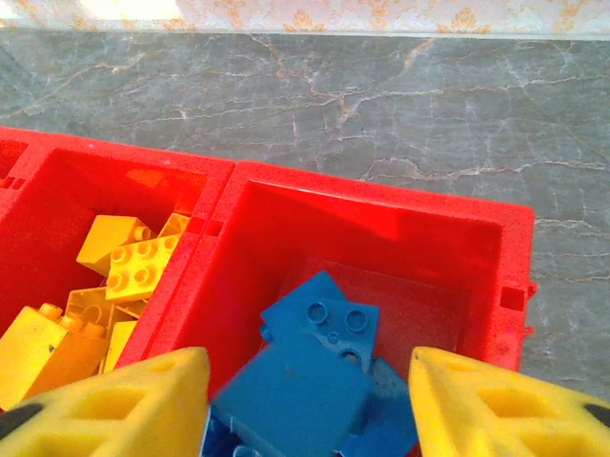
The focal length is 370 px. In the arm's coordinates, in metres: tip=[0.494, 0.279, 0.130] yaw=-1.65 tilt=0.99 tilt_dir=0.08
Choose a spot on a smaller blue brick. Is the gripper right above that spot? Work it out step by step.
Smaller blue brick: at (388, 435)
Where the gripper would land: (335, 382)
Error right in the picture ≈ 0.014 m
Error up in the picture ≈ -0.015 m
Picture right, in the arm's axes = (cos(yaw), sin(yaw)) = (cos(-1.65), sin(-1.65)) = (-0.079, -0.997)
Picture up, in the arm's axes = (-sin(yaw), cos(yaw)) = (0.997, -0.079)
Move = error right * picture right + error up * picture up = 0.014 * (-0.079, -0.997) + (-0.015) * (0.997, -0.079) = (-0.016, -0.013) m
New position = tip + move = (0.494, 0.279) + (-0.016, -0.013) = (0.478, 0.266) m
Distance to move = sqrt((-0.016)^2 + (-0.013)^2) = 0.021 m
Lined up (within 0.02 m)? 0.021 >= 0.02, so no
